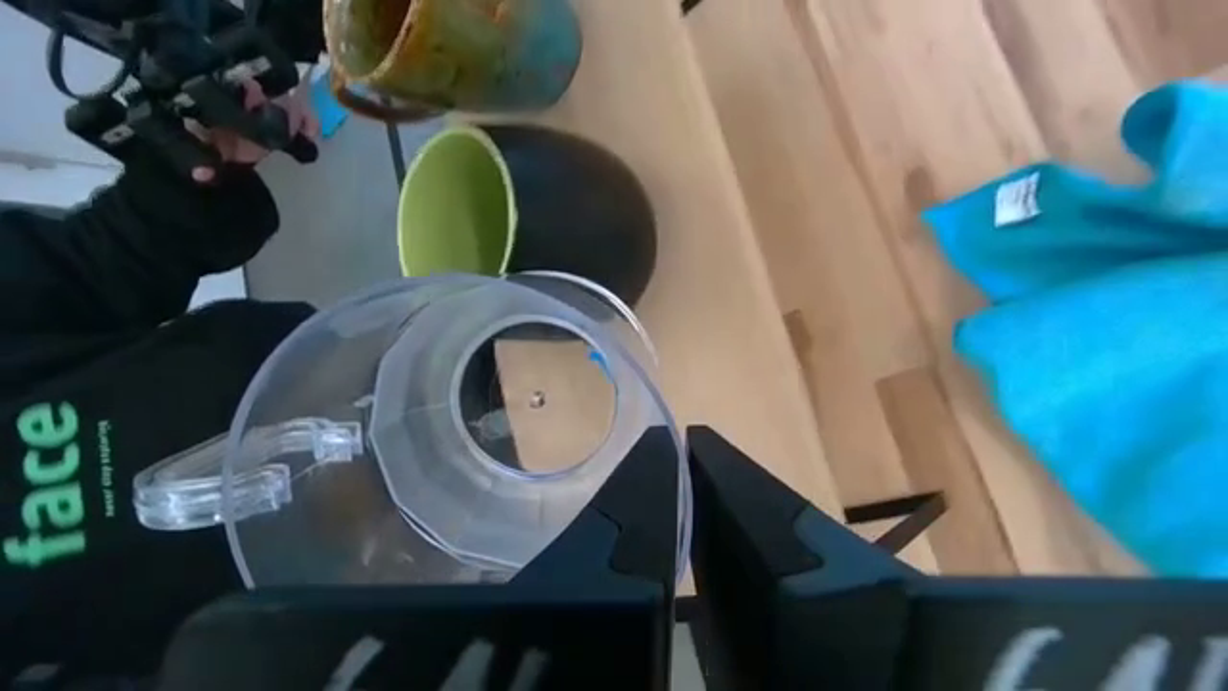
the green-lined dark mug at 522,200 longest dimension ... 0.12 metres
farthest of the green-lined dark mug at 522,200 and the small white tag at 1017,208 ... the small white tag
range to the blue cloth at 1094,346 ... 0.31 metres
